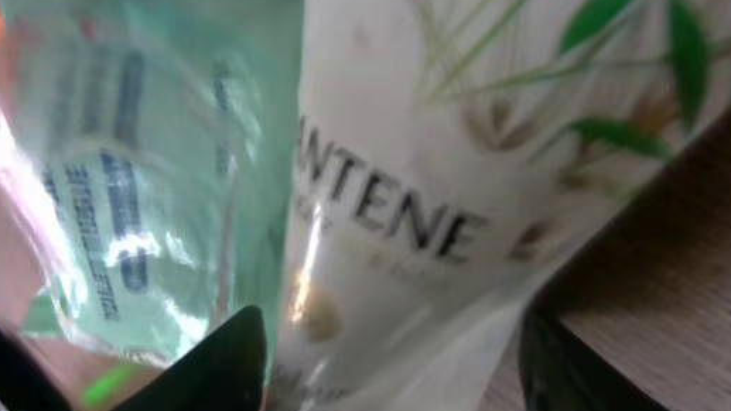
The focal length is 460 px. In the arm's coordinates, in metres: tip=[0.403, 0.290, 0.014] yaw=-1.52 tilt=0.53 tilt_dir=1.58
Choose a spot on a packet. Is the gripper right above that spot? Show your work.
Packet: at (536, 45)
Going straight down, the gripper lands at: (385, 333)
Error right in the image ~ 0.022 m
Error up in the image ~ 0.060 m
Image right, in the arm's axes = (cos(yaw), sin(yaw)) = (cos(-1.52), sin(-1.52)) = (0.051, -0.999)
Image up, in the arm's axes = (-sin(yaw), cos(yaw)) = (0.999, 0.051)
Move = error right * image right + error up * image up = 0.022 * (0.051, -0.999) + 0.060 * (0.999, 0.051) = (0.061, -0.019) m
New position = tip + move = (0.403, 0.290) + (0.061, -0.019) = (0.464, 0.271) m
Distance to move = sqrt(0.061**2 + (-0.019)**2) = 0.064 m
Lined up (within 0.02 m)? 0.064 >= 0.02, so no
